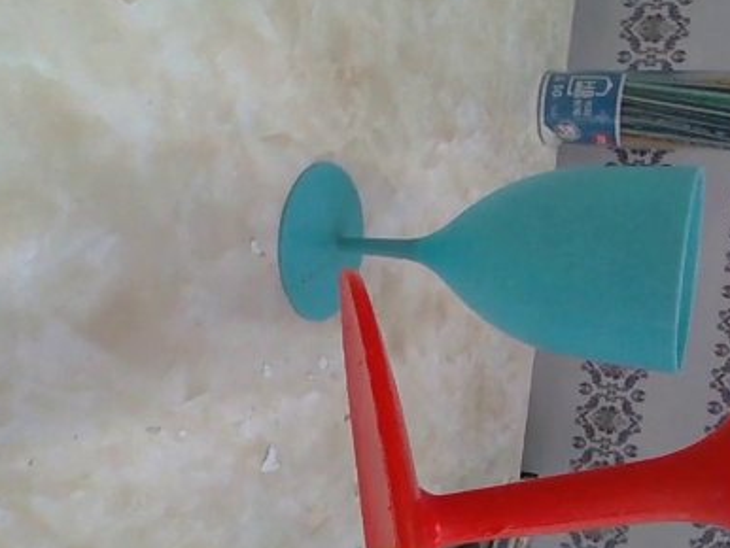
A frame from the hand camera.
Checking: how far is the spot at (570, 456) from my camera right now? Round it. 79cm or so.
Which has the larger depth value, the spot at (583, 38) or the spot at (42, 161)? The spot at (583, 38) is further away.
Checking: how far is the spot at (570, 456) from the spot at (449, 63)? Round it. My estimate is 48cm.
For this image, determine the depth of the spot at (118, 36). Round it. 24cm from the camera.
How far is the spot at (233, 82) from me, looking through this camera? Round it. About 29cm from the camera.
